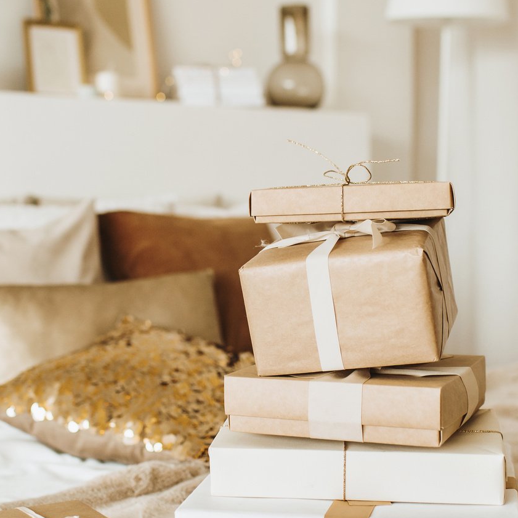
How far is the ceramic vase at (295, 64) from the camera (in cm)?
303.9
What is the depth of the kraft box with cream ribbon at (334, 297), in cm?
93.2
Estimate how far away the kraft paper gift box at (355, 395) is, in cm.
91.8
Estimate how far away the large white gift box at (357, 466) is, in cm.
91.6
